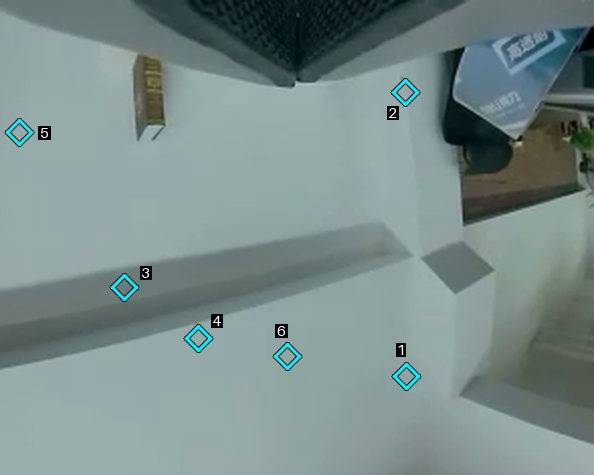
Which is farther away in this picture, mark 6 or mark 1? mark 1
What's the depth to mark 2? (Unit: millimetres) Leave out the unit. 1101
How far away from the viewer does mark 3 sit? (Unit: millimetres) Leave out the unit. 765
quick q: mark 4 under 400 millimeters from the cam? no
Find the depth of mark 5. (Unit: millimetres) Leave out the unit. 591
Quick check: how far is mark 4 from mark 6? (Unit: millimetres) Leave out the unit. 290
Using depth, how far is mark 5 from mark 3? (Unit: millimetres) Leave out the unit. 502
